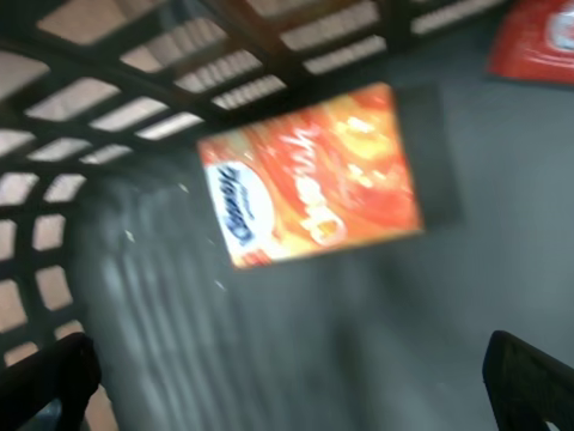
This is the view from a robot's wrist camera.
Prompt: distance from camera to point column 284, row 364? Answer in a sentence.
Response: The depth is 18.3 cm.

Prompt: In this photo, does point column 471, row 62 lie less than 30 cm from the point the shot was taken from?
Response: yes

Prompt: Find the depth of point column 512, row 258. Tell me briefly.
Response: Somewhere near 14.5 cm.

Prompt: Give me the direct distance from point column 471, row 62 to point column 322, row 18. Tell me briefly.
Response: 6.7 cm or so.

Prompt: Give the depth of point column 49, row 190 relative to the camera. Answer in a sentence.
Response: I'd estimate 17.0 cm.

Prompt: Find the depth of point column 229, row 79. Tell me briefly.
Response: 12.5 cm.

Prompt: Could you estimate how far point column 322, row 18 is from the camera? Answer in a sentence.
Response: That's 10.2 cm.

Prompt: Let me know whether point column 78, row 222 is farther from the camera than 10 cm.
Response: yes

